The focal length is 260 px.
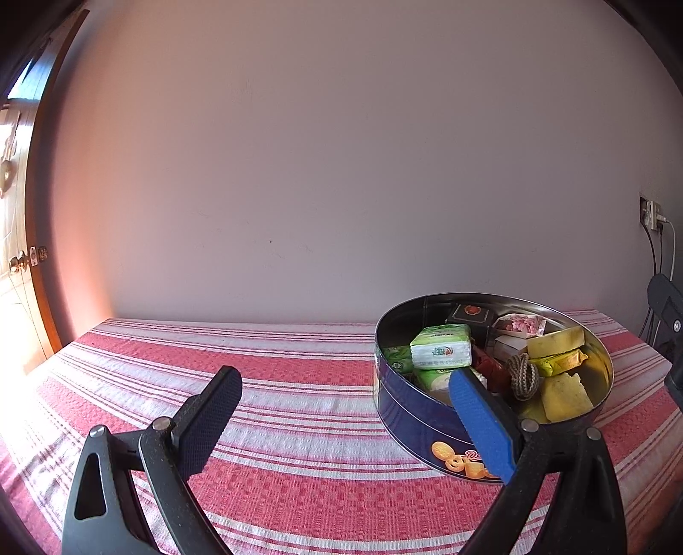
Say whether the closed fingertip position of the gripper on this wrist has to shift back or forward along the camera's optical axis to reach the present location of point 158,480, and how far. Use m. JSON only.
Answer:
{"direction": "back", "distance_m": 0.092}

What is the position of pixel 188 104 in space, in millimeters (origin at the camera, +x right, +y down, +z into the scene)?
(-292, -356, 333)

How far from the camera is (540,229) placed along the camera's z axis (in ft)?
1.20

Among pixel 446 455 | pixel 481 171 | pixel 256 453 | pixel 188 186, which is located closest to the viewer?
pixel 446 455

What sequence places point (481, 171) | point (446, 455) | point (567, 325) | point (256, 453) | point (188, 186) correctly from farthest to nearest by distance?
point (188, 186) → point (481, 171) → point (567, 325) → point (256, 453) → point (446, 455)

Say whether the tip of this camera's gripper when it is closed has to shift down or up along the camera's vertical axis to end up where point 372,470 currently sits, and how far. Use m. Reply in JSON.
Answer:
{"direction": "down", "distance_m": 0.102}

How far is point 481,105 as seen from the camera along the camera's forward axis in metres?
0.31

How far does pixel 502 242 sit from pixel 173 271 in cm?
60.5

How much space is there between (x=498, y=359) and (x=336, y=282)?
269 mm

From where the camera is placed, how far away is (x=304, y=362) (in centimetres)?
32.6

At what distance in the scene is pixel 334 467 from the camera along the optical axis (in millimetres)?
175

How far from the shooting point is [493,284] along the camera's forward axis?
15.93 inches

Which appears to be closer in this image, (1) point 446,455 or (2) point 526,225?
(1) point 446,455

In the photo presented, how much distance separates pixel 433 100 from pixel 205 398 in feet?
1.50

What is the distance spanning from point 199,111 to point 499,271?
0.61 metres

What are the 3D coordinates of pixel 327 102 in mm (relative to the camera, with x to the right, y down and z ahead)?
(-25, -298, 330)

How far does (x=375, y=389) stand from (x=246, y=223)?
0.33 m

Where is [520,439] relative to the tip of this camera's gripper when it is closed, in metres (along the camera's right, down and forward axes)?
(0.053, 0.009, -0.074)

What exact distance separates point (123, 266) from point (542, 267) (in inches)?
34.54

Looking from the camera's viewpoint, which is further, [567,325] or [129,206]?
[129,206]

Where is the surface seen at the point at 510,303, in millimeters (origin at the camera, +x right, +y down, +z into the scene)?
(238, 14, 320)

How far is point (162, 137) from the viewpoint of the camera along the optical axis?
0.35m

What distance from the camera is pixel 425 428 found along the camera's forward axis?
0.16 meters

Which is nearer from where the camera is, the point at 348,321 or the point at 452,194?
the point at 452,194

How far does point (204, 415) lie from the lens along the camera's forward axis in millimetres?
71

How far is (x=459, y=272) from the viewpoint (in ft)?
1.32

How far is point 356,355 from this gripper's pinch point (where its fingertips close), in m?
0.21
